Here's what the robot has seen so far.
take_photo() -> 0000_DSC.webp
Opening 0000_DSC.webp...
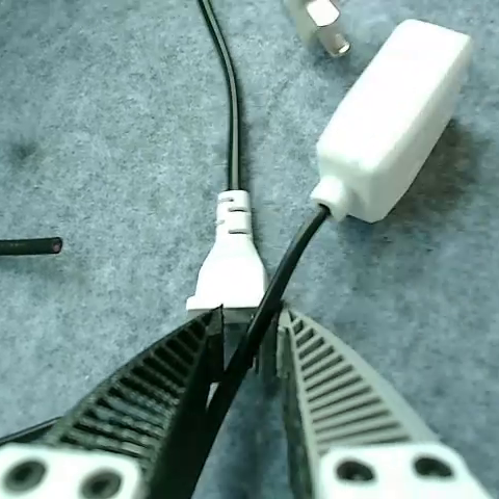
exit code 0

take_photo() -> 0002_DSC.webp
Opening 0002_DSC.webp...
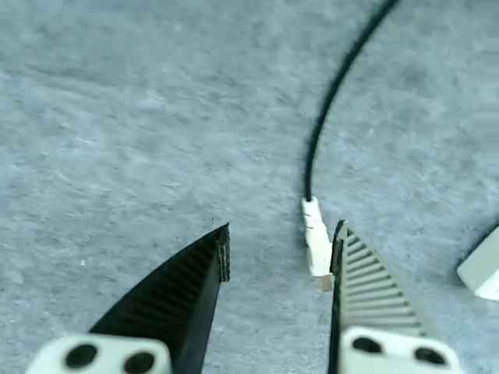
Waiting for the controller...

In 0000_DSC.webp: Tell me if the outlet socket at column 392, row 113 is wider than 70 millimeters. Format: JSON {"estimate": false}
